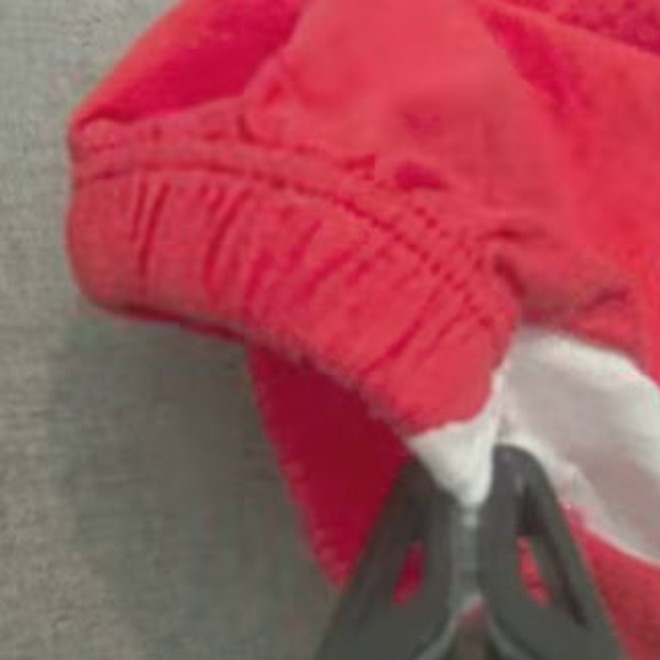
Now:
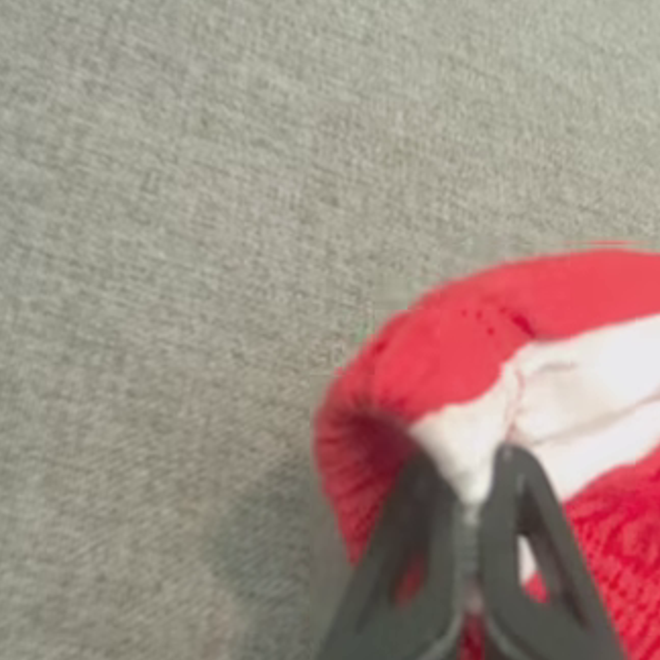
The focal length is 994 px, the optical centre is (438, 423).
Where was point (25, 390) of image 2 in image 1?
out of view
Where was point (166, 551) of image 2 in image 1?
out of view
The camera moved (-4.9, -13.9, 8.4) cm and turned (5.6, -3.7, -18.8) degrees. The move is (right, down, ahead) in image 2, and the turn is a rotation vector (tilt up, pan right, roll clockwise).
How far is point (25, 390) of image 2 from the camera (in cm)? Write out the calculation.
Same point in image 1: out of view, so can't triangulate
Depth: about 11.9 cm
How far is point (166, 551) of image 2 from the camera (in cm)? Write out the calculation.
Same point in image 1: out of view, so can't triangulate
Depth: about 11.8 cm
